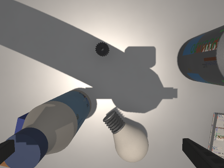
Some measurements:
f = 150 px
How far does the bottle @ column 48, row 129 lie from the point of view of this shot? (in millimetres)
140 millimetres.
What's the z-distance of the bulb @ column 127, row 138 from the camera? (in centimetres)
22.5 centimetres.
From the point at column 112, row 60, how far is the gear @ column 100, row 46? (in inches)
1.3 inches.
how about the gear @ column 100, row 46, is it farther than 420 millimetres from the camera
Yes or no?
No.
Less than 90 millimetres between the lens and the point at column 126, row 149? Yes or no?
No.
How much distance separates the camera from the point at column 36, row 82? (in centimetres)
27.0 centimetres.
